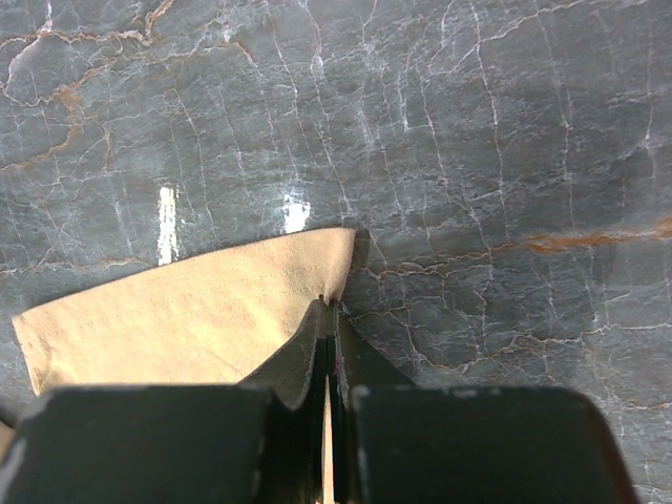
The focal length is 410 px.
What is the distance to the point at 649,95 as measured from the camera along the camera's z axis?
0.111 m

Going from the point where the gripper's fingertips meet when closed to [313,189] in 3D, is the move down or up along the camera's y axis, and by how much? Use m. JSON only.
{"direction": "up", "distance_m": 0.043}

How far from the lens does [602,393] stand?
0.131 metres

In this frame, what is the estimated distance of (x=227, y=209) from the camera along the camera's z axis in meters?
0.157

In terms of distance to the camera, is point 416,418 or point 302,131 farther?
point 302,131

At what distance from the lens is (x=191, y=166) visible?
15.8cm

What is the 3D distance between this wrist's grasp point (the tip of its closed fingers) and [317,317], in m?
0.025

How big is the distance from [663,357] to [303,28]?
6.02 inches

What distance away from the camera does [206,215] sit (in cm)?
16.0

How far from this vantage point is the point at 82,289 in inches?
7.44

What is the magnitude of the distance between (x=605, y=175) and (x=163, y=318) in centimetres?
17.1

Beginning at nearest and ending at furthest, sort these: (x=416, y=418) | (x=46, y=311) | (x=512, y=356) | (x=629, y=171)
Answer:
(x=416, y=418) < (x=629, y=171) < (x=512, y=356) < (x=46, y=311)

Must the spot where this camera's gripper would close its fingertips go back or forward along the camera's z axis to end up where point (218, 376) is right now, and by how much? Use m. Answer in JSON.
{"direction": "forward", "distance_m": 0.024}

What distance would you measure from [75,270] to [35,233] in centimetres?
2.7

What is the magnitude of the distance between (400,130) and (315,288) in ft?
0.204

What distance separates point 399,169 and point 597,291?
7.2cm

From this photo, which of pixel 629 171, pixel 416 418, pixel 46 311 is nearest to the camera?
pixel 416 418

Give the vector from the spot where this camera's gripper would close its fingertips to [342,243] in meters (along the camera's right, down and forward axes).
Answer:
(0.005, -0.024, -0.005)

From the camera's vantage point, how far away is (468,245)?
5.26 inches

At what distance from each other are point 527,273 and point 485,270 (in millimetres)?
13

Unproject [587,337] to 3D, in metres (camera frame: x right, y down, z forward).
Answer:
(0.080, 0.027, 0.129)

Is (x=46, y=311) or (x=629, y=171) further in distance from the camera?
(x=46, y=311)

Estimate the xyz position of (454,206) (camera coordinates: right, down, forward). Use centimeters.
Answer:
(3.9, -1.5, 13.2)

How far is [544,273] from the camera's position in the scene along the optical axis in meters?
0.129

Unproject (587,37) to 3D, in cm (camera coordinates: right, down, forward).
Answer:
(7.0, -6.0, 11.2)

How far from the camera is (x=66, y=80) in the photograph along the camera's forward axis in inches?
6.55

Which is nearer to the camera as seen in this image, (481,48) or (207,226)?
(481,48)
